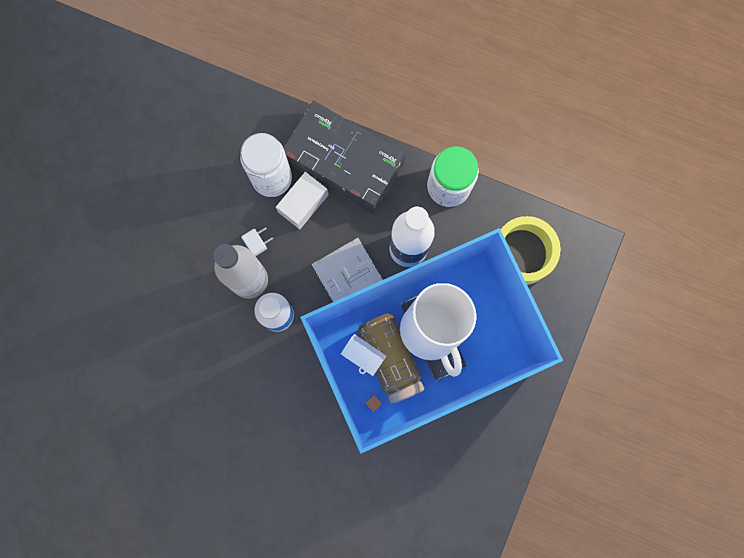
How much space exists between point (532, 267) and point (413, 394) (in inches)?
11.12

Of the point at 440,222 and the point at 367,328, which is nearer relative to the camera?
the point at 367,328

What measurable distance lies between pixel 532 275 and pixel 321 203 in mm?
348

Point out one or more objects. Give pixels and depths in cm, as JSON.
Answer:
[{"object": "bottle", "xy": [240, 270], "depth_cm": 117.0}]

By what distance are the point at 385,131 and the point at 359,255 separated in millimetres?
917

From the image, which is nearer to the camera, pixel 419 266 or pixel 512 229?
pixel 419 266

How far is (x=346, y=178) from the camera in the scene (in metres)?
1.306

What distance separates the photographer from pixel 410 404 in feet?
4.322

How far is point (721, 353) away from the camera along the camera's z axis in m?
2.105

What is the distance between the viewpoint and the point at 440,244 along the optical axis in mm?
1355

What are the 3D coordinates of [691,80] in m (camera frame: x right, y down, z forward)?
(0.817, -0.508, 2.200)

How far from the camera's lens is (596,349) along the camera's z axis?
210.4 centimetres

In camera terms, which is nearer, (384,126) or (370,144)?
(370,144)

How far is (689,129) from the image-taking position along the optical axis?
218.2cm

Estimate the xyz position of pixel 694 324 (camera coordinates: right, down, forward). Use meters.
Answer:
(0.792, 0.112, 2.114)

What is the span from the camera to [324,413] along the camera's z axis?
51.86 inches

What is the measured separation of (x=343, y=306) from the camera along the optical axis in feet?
4.018

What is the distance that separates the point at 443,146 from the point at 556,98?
1.039 feet
